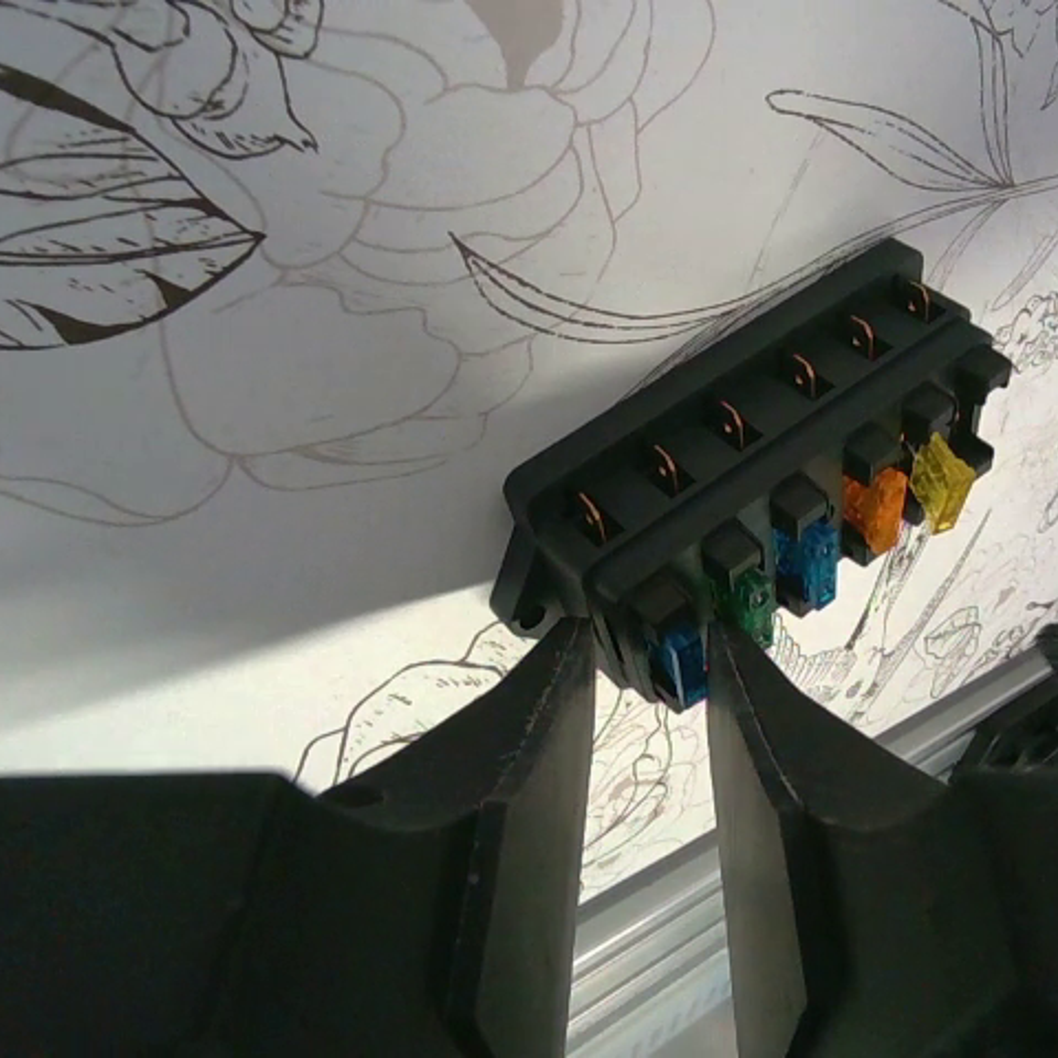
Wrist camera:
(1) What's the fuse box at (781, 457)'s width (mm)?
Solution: Best guess: 52 millimeters.
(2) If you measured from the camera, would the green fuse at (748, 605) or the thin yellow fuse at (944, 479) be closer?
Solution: That's the green fuse.
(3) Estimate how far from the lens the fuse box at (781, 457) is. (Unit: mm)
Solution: About 147 millimeters from the camera.
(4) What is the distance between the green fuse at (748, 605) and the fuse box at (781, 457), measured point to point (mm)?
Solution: Close to 26 millimeters.
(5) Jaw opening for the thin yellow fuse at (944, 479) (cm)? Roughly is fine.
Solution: Close to 1 centimeter.
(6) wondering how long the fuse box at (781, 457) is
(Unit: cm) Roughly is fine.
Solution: I'd put the fuse box at (781, 457) at 10 centimeters.
